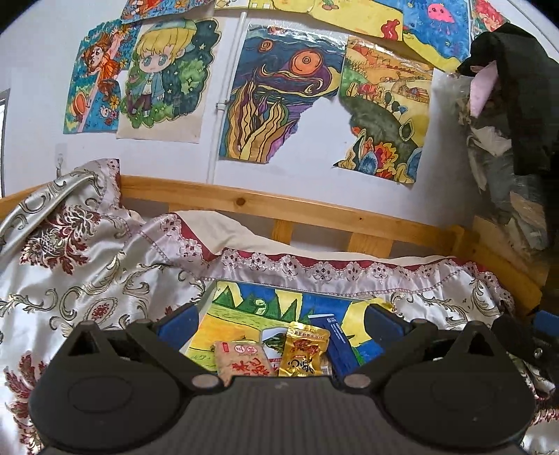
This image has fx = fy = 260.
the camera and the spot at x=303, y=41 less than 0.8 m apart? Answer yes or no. Yes
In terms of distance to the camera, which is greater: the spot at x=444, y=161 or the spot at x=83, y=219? The spot at x=444, y=161
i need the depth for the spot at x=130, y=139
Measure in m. Approx. 0.581 m
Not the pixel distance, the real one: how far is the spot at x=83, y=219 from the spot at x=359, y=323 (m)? Approx. 0.563 m
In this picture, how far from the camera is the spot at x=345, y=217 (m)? Approx. 0.604 m
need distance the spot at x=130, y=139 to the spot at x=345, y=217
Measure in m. Approx. 0.607 m
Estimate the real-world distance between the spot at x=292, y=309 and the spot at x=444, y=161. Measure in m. Approx. 0.586 m
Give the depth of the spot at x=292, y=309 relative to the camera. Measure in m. Approx. 0.489 m
